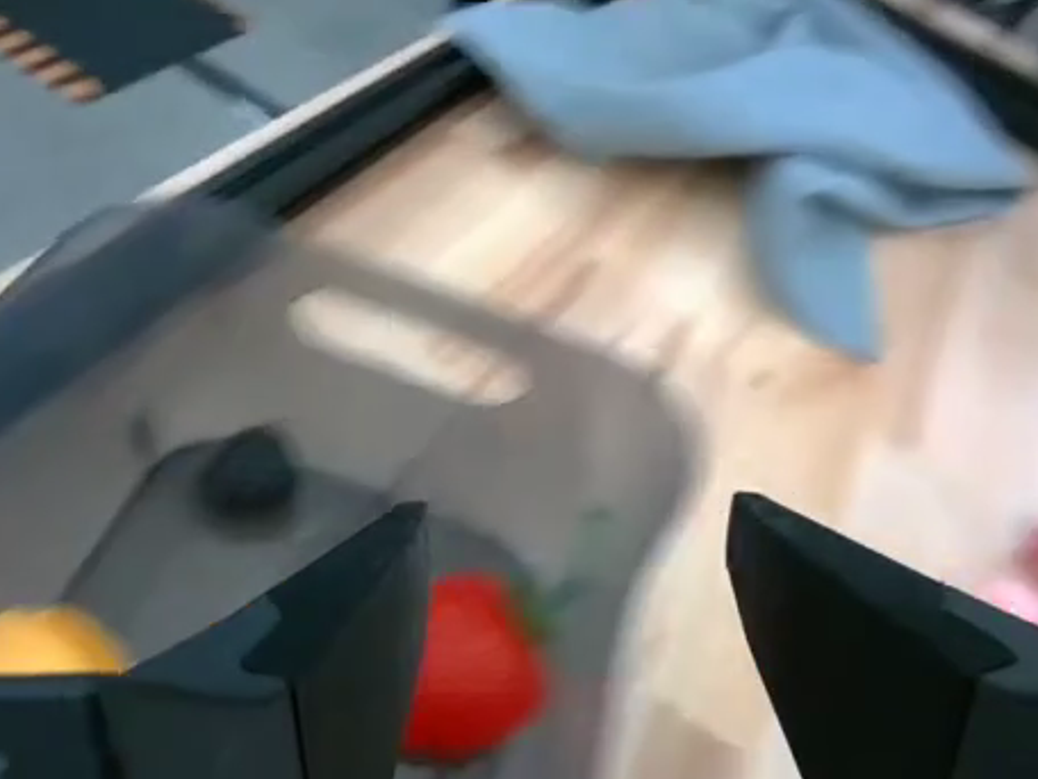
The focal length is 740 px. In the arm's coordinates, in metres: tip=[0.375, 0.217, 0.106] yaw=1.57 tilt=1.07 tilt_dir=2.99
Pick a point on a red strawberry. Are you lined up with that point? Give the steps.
Red strawberry: at (483, 668)
Going straight down, the gripper lands at: (471, 695)
Offset right in the image ≈ 0.002 m
Offset up in the image ≈ 0.006 m
Image right, in the arm's axes = (cos(yaw), sin(yaw)) = (cos(1.57), sin(1.57)) = (0.001, 1.000)
Image up, in the arm's axes = (-sin(yaw), cos(yaw)) = (-1.000, 0.001)
Move = offset right × image right + offset up × image up = 0.002 × (0.001, 1.000) + 0.006 × (-1.000, 0.001) = (-0.006, 0.002) m
New position = tip + move = (0.375, 0.217) + (-0.006, 0.002) = (0.369, 0.219) m
Length of the move = √((-0.006)² + 0.002²) = 0.006 m
Lined up (within 0.02 m)? 0.006 < 0.02, so yes
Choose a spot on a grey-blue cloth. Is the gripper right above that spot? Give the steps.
Grey-blue cloth: at (695, 71)
Going straight down, the gripper lands at: (471, 695)
Offset right in the image ≈ 0.098 m
Offset up in the image ≈ 0.300 m
Image right, in the arm's axes = (cos(yaw), sin(yaw)) = (cos(1.57), sin(1.57)) = (0.001, 1.000)
Image up, in the arm's axes = (-sin(yaw), cos(yaw)) = (-1.000, 0.001)
Move = offset right × image right + offset up × image up = 0.098 × (0.001, 1.000) + 0.300 × (-1.000, 0.001) = (-0.300, 0.098) m
New position = tip + move = (0.375, 0.217) + (-0.300, 0.098) = (0.075, 0.315) m
Length of the move = √((-0.300)² + 0.098²) = 0.316 m
Lined up (within 0.02 m)? 0.316 ≥ 0.02, so no
